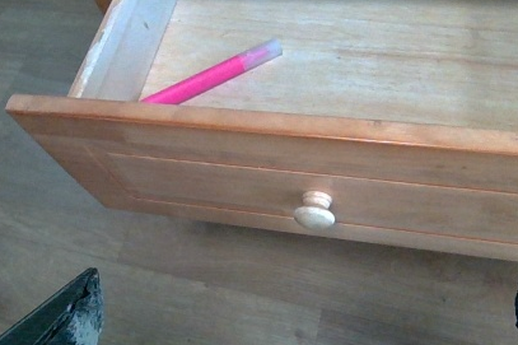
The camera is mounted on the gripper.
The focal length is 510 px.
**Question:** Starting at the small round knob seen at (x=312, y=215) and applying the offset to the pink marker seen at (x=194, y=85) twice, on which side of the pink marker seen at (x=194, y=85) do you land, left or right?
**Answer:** left

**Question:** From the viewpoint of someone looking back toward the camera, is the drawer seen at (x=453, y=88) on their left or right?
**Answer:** left

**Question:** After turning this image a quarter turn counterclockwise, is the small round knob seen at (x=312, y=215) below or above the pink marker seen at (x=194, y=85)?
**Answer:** above

